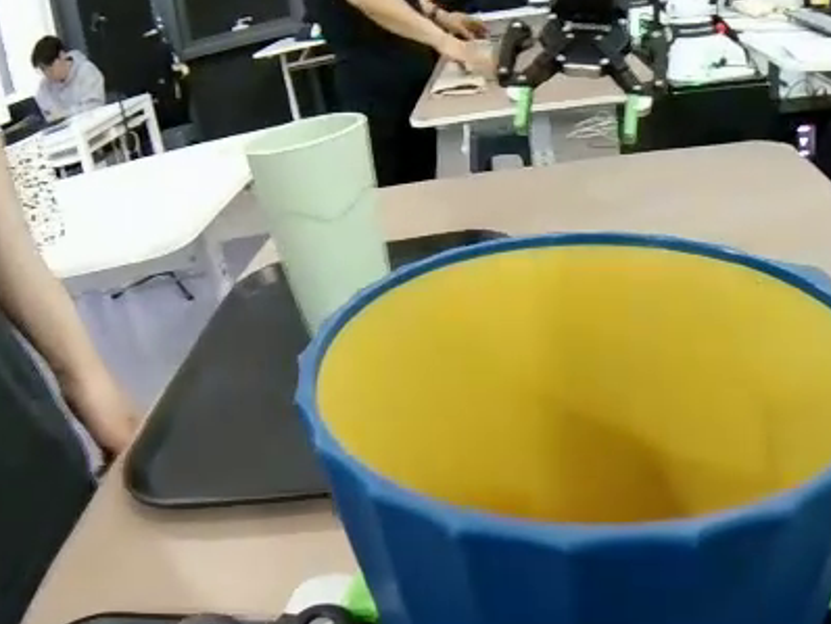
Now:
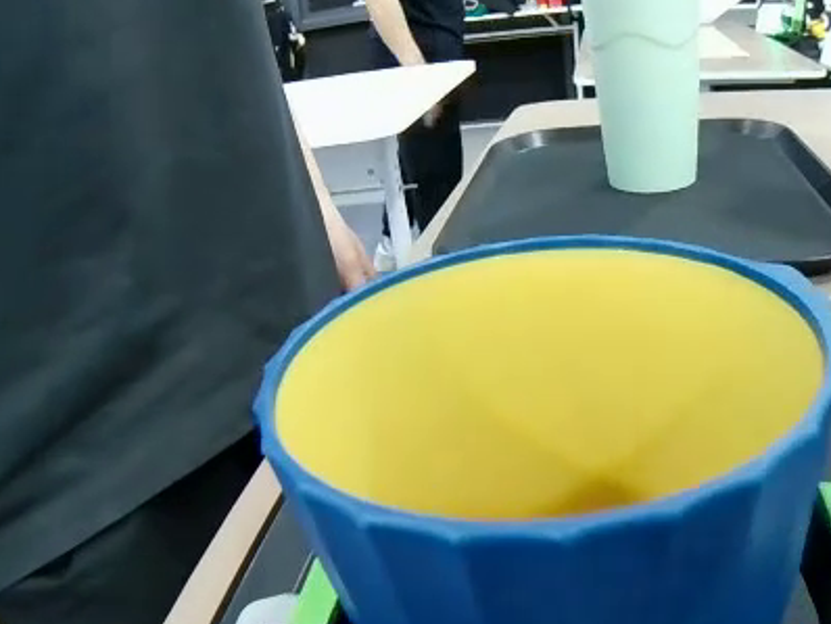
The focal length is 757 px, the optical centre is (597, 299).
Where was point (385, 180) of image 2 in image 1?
[206, 265]
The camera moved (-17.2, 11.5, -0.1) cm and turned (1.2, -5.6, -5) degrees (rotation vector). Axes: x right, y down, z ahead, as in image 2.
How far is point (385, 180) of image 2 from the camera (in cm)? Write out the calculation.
Match in image 1: (206, 265)
Lens distortion: too large to triangulate
Depth ≈ 116.2 cm
